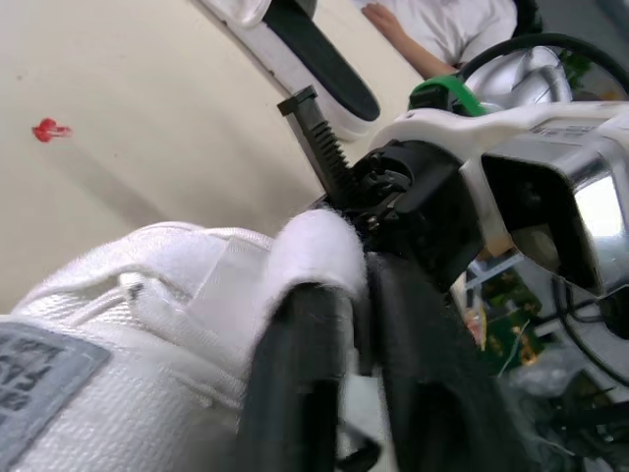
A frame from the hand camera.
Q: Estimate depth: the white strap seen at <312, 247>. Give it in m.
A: 0.077 m
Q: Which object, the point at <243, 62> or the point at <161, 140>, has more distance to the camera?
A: the point at <243, 62>
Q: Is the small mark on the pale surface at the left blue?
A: No, the mark is red.
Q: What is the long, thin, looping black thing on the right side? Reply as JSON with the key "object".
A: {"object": "cable"}
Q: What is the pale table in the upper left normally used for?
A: Holding things on top
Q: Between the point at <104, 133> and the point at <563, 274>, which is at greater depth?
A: the point at <104, 133>
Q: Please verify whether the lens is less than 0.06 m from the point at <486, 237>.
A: no
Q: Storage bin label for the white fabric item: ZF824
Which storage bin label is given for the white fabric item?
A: The storage bin label for the white fabric item is ZF824.
